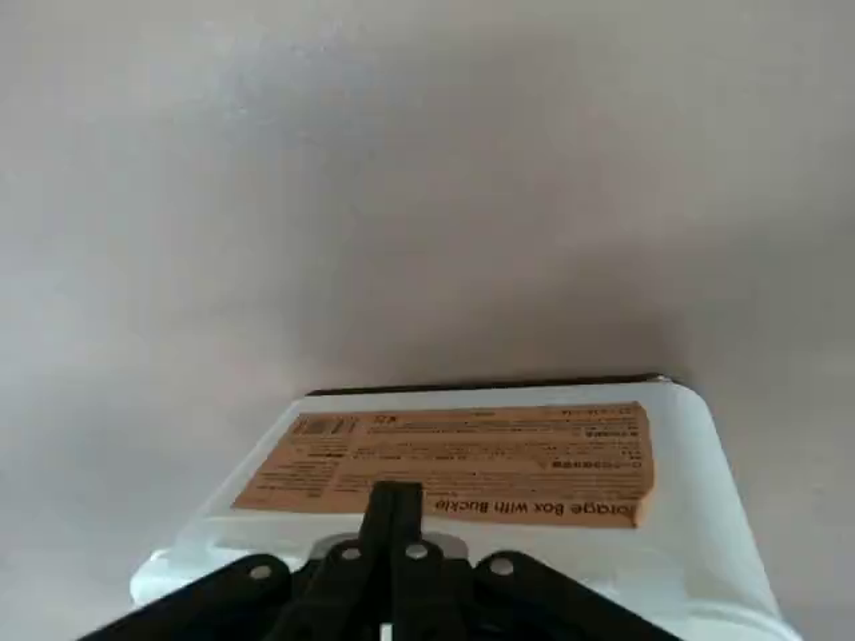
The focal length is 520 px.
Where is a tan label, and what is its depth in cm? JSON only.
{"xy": [544, 466], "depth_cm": 18.1}
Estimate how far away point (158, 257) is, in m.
0.25
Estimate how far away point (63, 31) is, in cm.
20.3
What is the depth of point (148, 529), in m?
0.41
